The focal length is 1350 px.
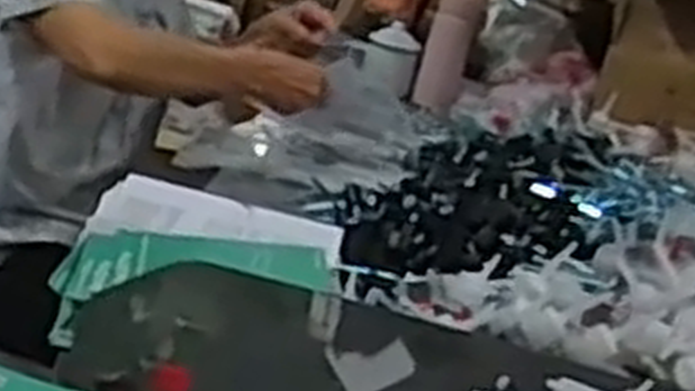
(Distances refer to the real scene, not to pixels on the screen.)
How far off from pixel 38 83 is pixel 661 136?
0.88 m

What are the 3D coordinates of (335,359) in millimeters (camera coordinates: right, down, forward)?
(-9, 117, 962)

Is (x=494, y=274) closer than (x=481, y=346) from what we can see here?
No

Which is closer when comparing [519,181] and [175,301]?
[175,301]

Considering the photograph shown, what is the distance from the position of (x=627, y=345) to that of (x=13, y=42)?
0.84 m

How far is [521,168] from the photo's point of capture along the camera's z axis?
62.86 inches

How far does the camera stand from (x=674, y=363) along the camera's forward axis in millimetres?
947

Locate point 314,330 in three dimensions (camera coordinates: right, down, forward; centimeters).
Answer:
(-2.4, 9.6, 95.7)

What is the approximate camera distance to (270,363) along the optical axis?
0.97 m

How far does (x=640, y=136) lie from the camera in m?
1.91

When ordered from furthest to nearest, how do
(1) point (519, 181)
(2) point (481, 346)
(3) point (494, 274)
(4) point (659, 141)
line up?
(4) point (659, 141)
(1) point (519, 181)
(3) point (494, 274)
(2) point (481, 346)

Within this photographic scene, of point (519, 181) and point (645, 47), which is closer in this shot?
point (519, 181)

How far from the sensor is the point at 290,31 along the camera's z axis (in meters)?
1.55

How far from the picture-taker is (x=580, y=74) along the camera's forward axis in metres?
2.14

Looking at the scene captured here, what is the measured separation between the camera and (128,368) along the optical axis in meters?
0.98

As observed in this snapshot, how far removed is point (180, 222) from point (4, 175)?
382mm

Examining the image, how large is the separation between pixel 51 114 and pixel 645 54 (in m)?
0.87

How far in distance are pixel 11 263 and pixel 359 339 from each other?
73.4 centimetres

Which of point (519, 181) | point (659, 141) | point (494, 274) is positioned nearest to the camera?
point (494, 274)

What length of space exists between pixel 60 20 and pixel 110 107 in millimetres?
193

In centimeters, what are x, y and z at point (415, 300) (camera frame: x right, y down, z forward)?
(5.7, 8.9, 114.8)

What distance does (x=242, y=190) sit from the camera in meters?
1.52

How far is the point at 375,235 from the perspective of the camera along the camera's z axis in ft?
4.26
